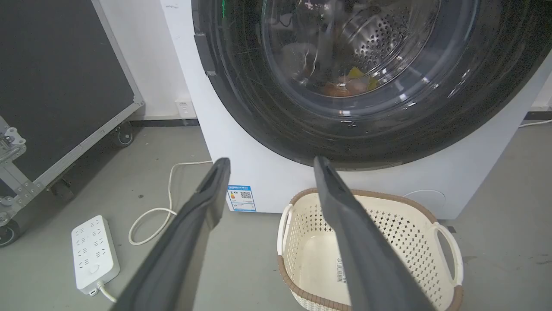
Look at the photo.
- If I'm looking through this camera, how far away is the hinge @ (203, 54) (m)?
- 0.323 meters.
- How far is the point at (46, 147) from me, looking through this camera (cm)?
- 66.4 centimeters.
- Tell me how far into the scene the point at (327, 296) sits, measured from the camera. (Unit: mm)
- 451 millimeters.
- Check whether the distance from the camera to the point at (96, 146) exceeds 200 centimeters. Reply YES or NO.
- NO.
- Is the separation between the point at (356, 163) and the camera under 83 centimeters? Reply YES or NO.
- YES.
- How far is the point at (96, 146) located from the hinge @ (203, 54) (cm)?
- 115.4 centimeters.
